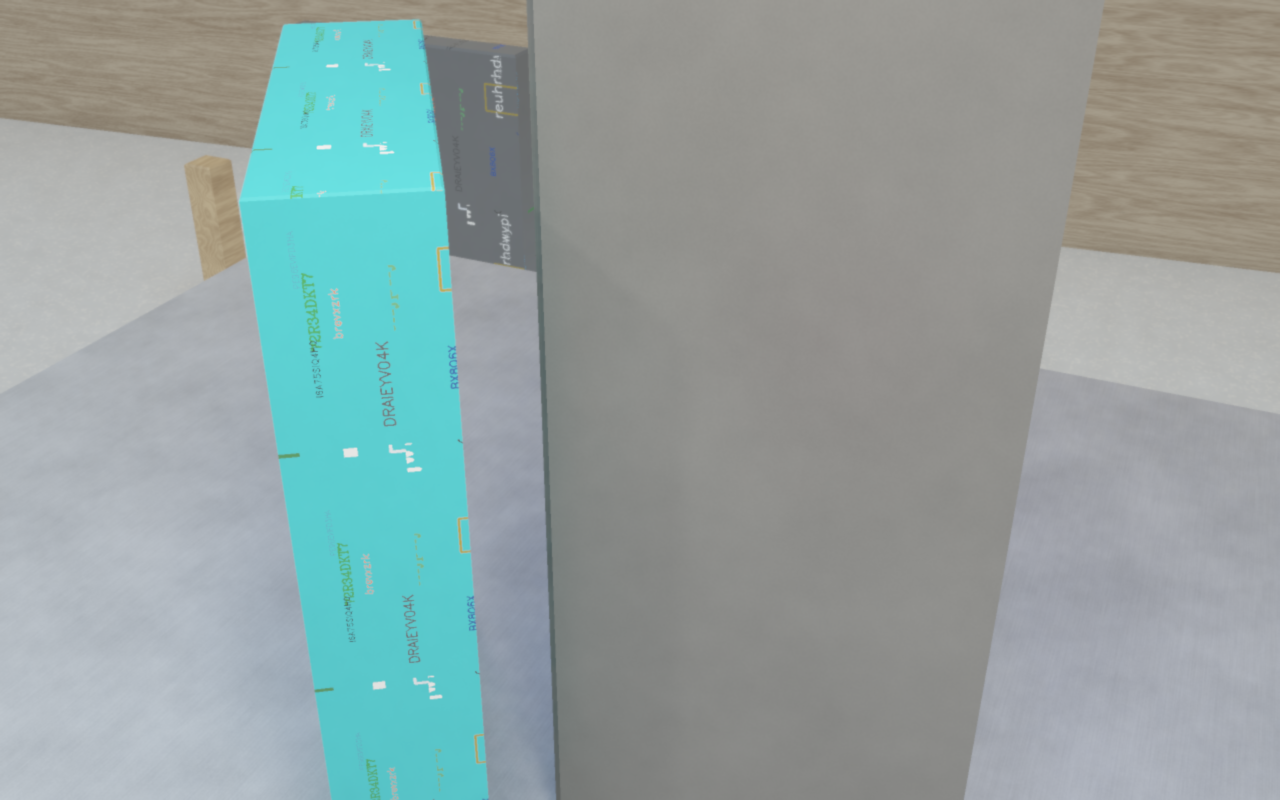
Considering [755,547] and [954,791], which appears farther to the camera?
[954,791]

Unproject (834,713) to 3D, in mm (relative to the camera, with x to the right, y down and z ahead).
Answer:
(71, 114, 473)

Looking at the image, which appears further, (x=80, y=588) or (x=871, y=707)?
(x=80, y=588)

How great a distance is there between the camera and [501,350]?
0.915 meters

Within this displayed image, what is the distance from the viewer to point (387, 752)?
1.468 feet

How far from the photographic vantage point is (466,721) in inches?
17.60

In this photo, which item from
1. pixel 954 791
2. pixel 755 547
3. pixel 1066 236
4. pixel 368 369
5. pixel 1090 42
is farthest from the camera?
pixel 1066 236

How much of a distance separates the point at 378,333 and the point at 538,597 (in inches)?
12.79

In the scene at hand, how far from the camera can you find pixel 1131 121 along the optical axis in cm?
313.5

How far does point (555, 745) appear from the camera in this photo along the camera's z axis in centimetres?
52.0

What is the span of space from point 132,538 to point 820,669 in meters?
0.426

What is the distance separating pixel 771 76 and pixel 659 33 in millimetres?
34

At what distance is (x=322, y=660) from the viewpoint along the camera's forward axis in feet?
1.390

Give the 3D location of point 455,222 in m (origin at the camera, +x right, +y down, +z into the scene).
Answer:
(-0.318, -0.306, 2.242)

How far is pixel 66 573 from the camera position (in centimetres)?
68.8

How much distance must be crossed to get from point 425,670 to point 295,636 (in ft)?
0.769

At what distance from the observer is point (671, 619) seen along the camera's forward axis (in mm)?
469
